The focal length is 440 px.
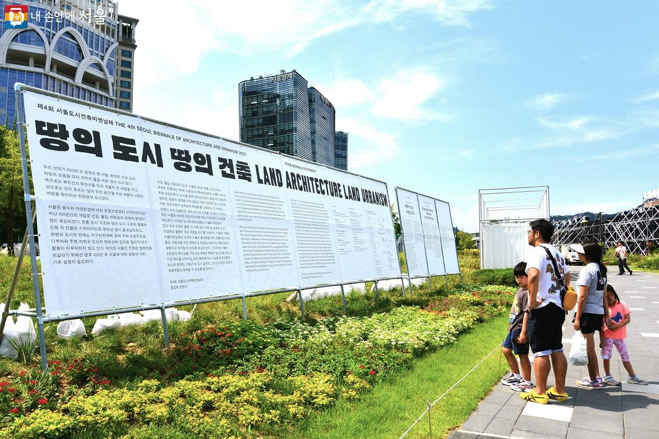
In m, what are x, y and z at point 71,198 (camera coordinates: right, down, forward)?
(-3.45, -0.29, 5.91)

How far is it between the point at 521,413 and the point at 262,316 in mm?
5593

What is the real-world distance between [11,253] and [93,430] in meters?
18.3

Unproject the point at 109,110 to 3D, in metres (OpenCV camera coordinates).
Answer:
(-3.35, -1.66, 6.75)

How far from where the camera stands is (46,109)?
5934 mm

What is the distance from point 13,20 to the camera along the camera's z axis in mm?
69500

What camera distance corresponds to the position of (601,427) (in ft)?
14.1

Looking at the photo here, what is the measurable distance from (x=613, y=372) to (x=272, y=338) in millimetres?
5057

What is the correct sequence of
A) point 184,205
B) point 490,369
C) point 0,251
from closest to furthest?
point 490,369 → point 184,205 → point 0,251

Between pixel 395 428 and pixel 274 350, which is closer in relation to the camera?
pixel 395 428

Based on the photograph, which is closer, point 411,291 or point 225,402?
point 225,402

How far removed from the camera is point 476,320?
10.2 metres

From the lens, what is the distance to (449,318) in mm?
9672

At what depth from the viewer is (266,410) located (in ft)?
14.8

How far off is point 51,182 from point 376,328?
584 centimetres

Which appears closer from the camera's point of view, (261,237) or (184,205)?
(184,205)

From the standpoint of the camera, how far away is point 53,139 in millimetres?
5918

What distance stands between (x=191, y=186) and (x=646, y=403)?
702cm

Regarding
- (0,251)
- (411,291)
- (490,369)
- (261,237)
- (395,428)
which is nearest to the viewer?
(395,428)

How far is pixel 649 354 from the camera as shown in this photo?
7500 millimetres

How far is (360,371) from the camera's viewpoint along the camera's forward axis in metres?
5.77

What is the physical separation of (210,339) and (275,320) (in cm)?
221

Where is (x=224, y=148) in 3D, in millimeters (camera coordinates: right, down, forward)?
(-2018, -1360, 8500)
